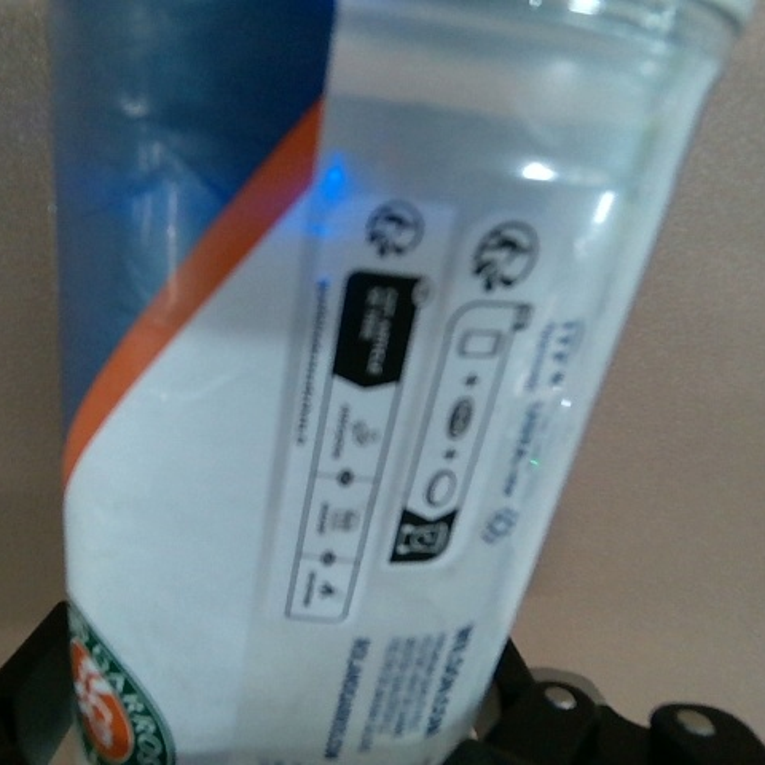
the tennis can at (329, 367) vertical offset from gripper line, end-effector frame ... 7.2cm up
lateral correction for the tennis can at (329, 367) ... right
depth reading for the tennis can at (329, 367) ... 6.6cm
